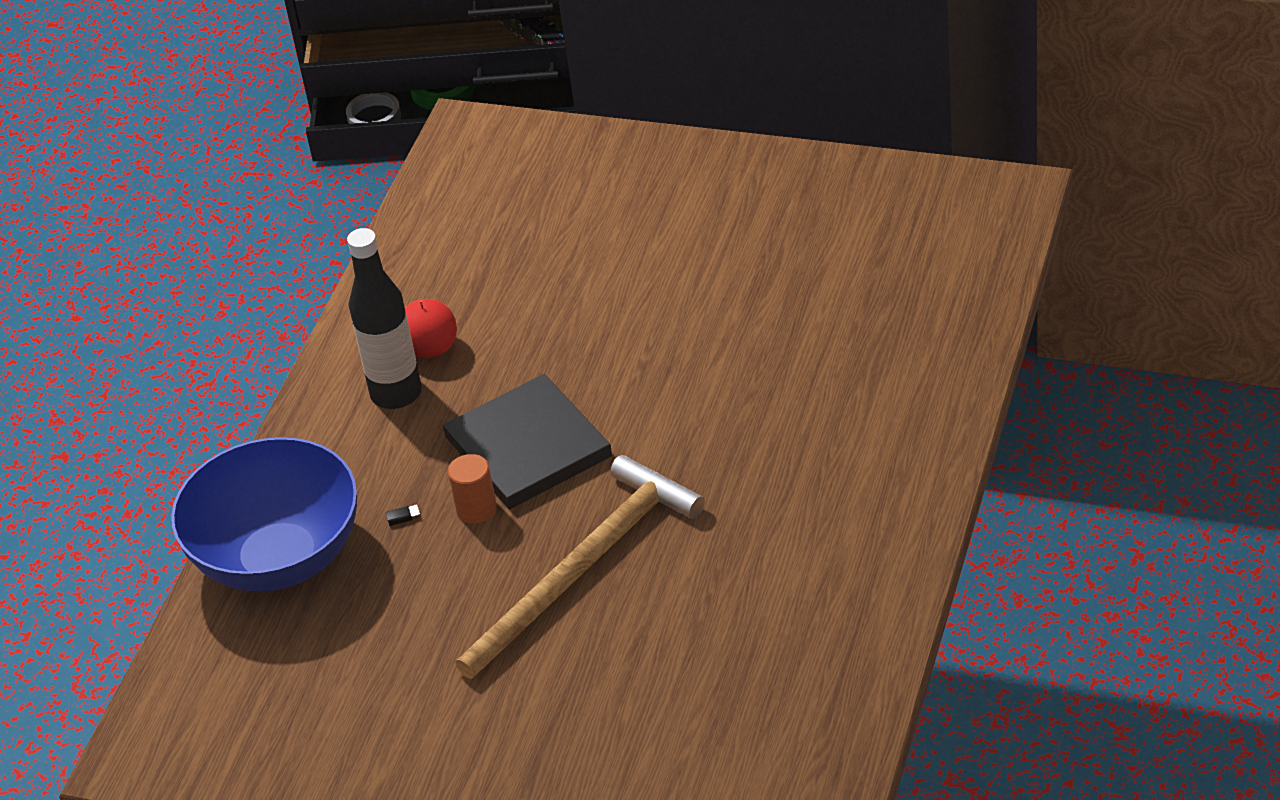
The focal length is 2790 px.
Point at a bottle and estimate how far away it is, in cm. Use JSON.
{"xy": [381, 327], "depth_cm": 306.3}
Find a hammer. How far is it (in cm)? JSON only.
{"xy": [583, 556], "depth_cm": 292.6}
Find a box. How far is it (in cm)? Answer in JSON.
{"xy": [529, 440], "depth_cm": 306.3}
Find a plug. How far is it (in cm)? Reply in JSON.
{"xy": [402, 515], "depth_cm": 301.5}
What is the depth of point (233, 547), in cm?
301.1
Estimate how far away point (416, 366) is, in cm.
314.2
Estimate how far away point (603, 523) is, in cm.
295.7
